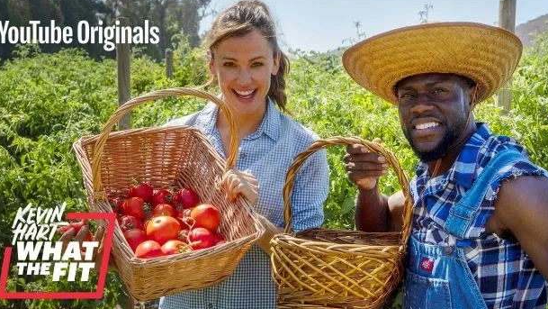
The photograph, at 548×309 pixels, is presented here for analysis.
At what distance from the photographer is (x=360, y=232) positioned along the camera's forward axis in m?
1.85

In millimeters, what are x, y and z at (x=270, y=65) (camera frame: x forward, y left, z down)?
(2053, 11, -278)

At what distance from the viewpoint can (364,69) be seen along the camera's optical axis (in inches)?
72.8

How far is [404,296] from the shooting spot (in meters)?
1.68

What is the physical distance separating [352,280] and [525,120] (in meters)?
1.55

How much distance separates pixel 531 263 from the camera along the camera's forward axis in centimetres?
147

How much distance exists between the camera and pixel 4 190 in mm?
3185

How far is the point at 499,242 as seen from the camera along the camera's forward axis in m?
1.45

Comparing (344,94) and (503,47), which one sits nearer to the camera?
(503,47)

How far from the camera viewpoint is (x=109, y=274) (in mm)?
3364

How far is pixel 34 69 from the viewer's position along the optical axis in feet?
32.0

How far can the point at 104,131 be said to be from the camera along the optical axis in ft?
6.28

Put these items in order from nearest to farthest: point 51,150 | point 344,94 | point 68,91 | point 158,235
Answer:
1. point 158,235
2. point 51,150
3. point 344,94
4. point 68,91

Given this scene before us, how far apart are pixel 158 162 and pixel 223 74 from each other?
1.72 ft

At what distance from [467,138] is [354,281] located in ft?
1.47

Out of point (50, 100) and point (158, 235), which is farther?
point (50, 100)

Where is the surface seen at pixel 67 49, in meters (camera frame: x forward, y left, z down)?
(12.44, 3.91, -1.98)

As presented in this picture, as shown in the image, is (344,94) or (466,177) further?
(344,94)

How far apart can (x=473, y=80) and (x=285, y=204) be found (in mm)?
604

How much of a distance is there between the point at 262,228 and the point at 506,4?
7.98 ft

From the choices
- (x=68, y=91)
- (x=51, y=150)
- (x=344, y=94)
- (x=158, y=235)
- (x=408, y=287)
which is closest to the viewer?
(x=408, y=287)

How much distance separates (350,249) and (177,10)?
36.6 metres

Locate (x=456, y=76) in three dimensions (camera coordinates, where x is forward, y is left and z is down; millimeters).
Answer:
(1653, -458, -196)
